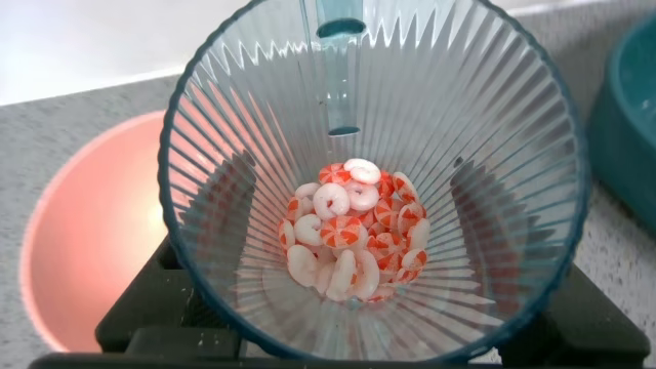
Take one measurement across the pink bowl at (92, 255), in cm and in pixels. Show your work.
Physical span ≈ 13.4 cm
Edge pixels: (36, 330), (163, 112)
Span in the image = √((163 − 36)² + (330 − 112)²) = 252 px
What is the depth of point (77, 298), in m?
0.187
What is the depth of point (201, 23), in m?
0.281
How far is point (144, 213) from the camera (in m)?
0.234
